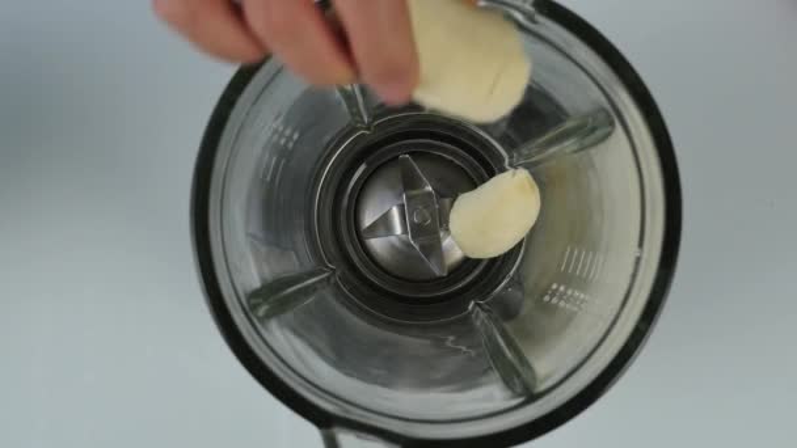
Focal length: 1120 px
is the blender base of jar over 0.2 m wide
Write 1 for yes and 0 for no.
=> 0
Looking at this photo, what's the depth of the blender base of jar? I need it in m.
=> 0.492 m.
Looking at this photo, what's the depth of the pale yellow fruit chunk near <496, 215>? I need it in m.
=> 0.438 m.
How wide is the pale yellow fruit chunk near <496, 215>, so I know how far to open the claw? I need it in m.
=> 0.026 m.
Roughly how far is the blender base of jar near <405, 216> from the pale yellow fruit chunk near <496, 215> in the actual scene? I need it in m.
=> 0.065 m.
